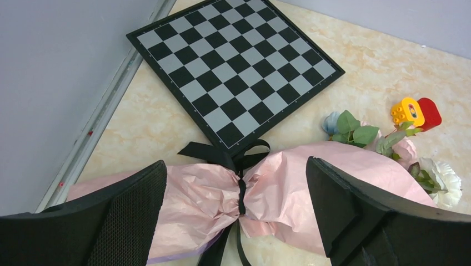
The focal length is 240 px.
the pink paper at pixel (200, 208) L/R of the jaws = left
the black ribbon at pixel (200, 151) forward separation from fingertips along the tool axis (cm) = 14.4
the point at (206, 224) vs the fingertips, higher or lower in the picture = lower
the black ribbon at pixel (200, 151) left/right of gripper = left
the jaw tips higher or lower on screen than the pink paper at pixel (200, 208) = higher
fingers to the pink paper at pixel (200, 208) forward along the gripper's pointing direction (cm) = 4.5
